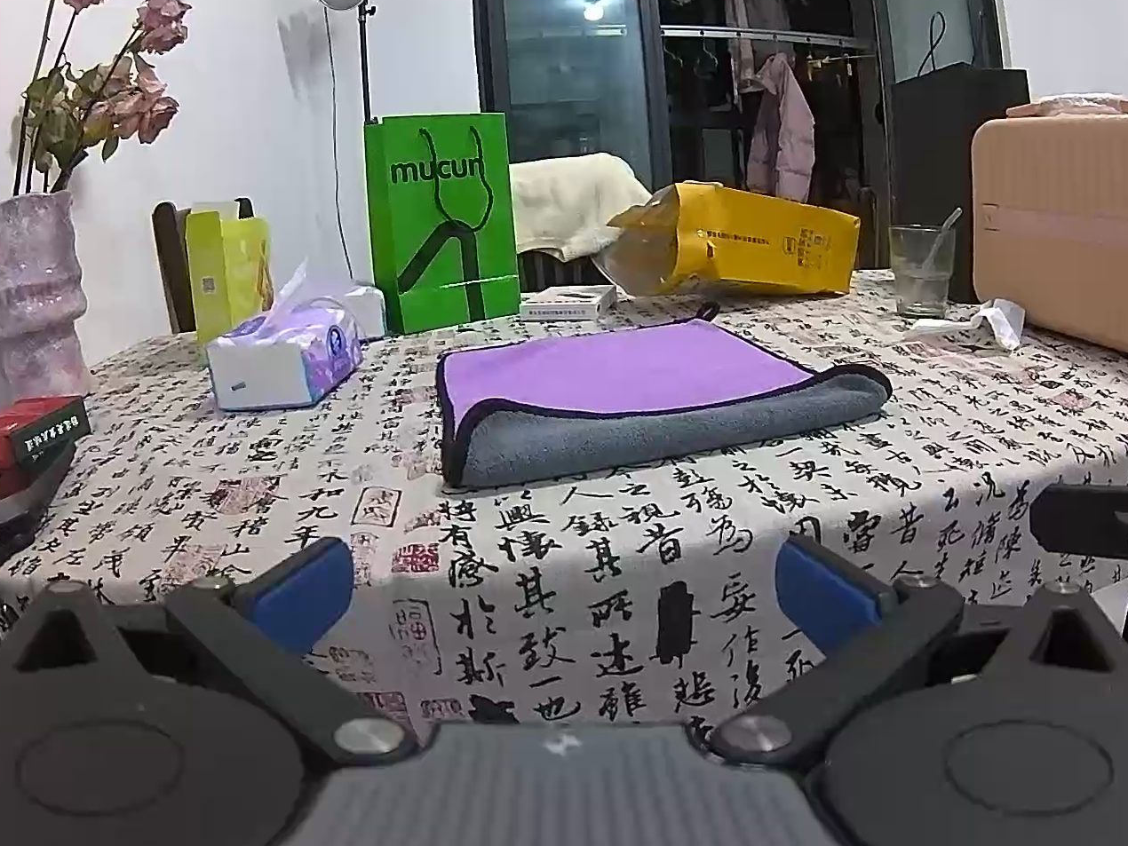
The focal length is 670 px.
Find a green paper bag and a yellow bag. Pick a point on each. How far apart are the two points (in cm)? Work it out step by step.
Green paper bag: pixel (438, 174), depth ≈ 78.9 cm
Yellow bag: pixel (695, 238), depth ≈ 73.3 cm
Gap in the image plane ≈ 31.9 cm
Depth gap = 78.9 - 73.3 = 5.6 cm
Distance = √(gap in the image plane² + depth gap²) = √(31.9² + 5.6²) = 32.4 cm
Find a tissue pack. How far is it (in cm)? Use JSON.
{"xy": [290, 359], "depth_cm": 51.4}
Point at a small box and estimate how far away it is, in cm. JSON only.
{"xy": [567, 303], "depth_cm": 81.9}
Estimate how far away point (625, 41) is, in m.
2.265
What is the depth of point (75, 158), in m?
0.561
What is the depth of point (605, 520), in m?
0.318
